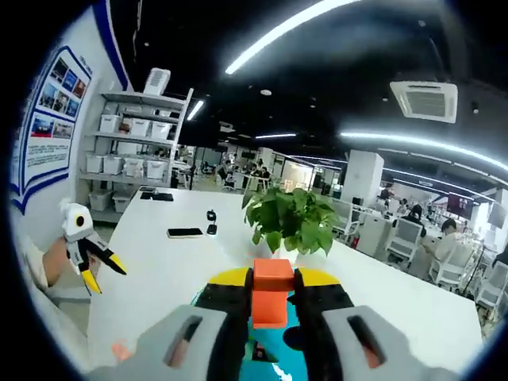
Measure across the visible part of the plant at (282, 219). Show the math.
Physical size ≈ 33.9 cm
Edge pixels: (244, 216), (334, 223)
Size in the image = √((334 - 244)² + (223 - 216)²) = 90 px
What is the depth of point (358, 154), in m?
5.018
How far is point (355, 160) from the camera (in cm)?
509.2
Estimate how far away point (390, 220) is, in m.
2.384
